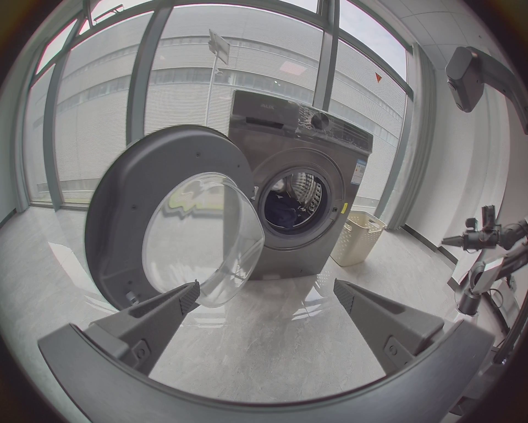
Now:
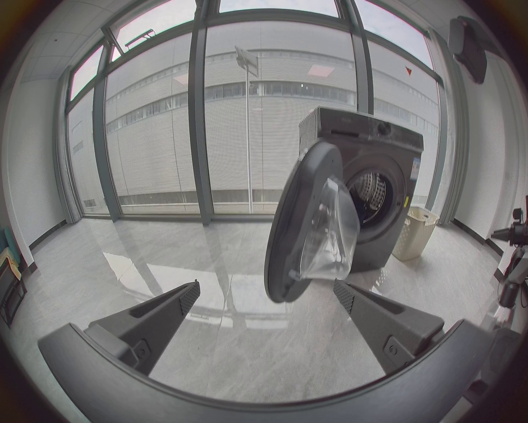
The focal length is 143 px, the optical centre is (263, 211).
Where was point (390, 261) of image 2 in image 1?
[327, 267]
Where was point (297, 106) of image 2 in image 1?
hidden
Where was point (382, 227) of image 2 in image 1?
[314, 233]
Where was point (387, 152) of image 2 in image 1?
[322, 150]
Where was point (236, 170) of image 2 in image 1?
hidden
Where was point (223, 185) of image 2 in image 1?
hidden
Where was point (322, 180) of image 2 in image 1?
[165, 182]
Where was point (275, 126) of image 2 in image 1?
[219, 115]
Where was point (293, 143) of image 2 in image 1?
hidden
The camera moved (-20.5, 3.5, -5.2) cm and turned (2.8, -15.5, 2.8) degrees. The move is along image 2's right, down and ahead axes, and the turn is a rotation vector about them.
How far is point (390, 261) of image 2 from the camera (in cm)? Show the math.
Same point in image 1: (327, 267)
Lens distortion: too large to triangulate
Depth by eye ~ 79.2 cm
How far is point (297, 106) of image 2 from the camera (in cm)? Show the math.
Same point in image 1: hidden, so can't triangulate
Depth by eye ~ 103.4 cm
